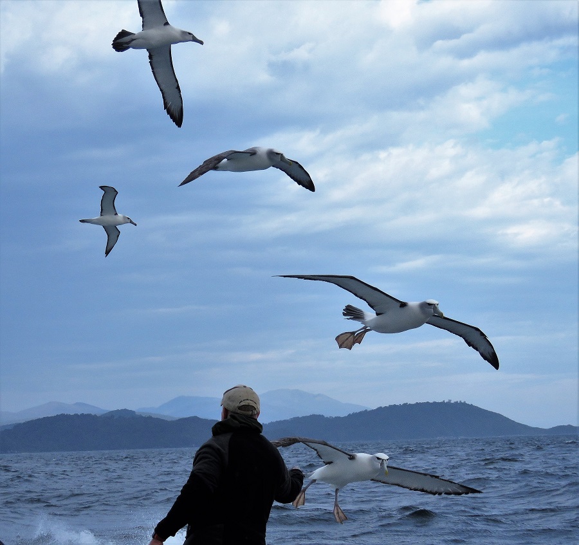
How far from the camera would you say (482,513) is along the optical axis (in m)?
18.0

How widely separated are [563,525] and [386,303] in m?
8.44

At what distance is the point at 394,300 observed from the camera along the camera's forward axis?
11328mm

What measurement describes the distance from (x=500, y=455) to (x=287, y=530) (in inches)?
1326

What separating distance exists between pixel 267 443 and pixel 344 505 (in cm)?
1753

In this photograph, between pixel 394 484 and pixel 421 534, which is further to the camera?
pixel 421 534

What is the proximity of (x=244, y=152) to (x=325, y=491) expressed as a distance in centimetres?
1609

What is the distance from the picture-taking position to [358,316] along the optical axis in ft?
39.4

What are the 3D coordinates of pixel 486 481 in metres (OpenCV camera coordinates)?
(7.01, 7.45, 25.77)

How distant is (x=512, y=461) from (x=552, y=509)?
72.6 feet

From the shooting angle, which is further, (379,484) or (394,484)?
(379,484)

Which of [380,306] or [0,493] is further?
[0,493]

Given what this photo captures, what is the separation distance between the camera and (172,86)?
15883mm

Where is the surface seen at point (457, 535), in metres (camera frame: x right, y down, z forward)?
(3.65, 5.74, 15.76)

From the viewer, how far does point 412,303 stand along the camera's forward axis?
11.5m

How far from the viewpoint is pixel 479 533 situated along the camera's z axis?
52.0 ft

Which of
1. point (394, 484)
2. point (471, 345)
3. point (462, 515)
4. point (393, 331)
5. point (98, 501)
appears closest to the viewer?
point (394, 484)

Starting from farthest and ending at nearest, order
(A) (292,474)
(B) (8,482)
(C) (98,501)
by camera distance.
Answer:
(B) (8,482)
(C) (98,501)
(A) (292,474)

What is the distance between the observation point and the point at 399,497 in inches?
877

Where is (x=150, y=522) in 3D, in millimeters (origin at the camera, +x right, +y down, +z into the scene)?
(-3745, 6712, 19438)

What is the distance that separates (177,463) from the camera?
6275cm

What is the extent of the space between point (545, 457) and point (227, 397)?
42.7 meters

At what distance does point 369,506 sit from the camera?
20.7 m
